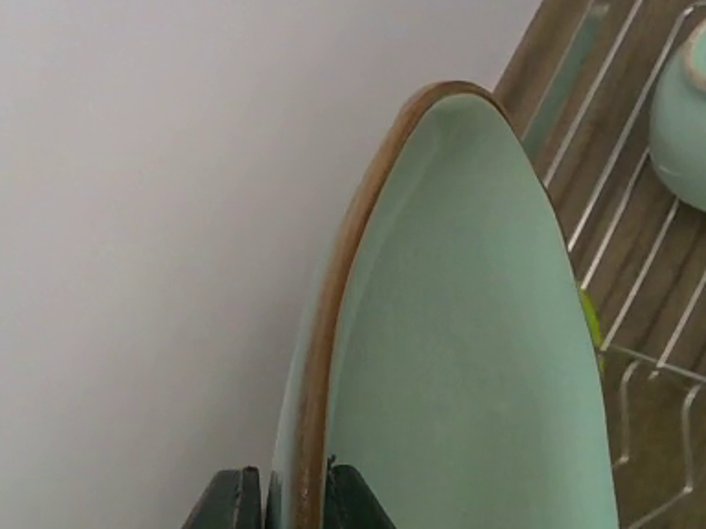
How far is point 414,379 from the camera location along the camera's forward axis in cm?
14.6

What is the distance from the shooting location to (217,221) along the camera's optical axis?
0.441 meters

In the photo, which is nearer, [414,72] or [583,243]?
[583,243]

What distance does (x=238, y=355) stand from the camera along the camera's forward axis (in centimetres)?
47.7

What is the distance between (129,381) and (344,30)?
0.853 ft

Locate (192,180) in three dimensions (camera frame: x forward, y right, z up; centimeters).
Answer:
(42.3, -9.6, 5.0)

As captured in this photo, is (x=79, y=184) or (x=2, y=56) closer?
(x=2, y=56)

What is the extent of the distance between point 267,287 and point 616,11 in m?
0.313

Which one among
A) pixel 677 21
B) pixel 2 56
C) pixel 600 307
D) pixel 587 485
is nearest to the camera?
pixel 587 485

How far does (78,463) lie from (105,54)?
242 mm

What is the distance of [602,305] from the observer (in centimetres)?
43.8

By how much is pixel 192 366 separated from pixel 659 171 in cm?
29.8

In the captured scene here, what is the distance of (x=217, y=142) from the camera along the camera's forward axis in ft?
1.400

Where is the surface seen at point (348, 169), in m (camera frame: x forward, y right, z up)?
(0.494, -0.004, 0.065)

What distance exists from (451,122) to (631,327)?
0.314 meters

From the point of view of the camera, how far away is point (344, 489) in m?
0.084

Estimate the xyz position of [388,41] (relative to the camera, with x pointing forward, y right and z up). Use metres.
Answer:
(0.487, 0.023, 0.151)

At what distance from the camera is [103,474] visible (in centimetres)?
43.7

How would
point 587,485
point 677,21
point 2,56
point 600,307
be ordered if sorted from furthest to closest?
point 677,21
point 600,307
point 2,56
point 587,485

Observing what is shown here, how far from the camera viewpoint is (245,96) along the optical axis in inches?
16.95

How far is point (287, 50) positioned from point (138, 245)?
15.1 centimetres

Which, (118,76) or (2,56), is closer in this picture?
(2,56)

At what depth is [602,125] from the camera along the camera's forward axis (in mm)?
490
